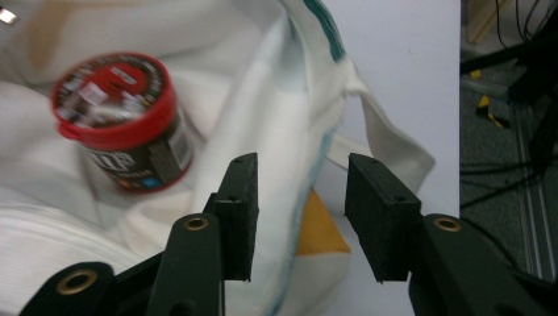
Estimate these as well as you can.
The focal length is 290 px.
How far away does the tub at column 121, row 119 sit from the point where this was shot (m)? Return JSON.
=> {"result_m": 0.148}
in the picture how much farther away the spot at pixel column 471, row 82 is than the spot at pixel column 130, row 61
Use m. Return JSON.
=> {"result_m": 1.025}
Does the spot at pixel column 30, row 179 lie beyond 0.3 m of the camera? Return JSON.
=> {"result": false}
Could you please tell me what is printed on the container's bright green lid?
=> The container's lid is actually red rather than green.
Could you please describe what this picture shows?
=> A black two-fingered gripper is held over a light-coloured table, where a rumpled white cloth with coloured areas lies with a small dark round container on it, and there are cables on the floor beyond.
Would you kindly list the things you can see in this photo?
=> Lidded container, white cloth, table, black gripper, cables
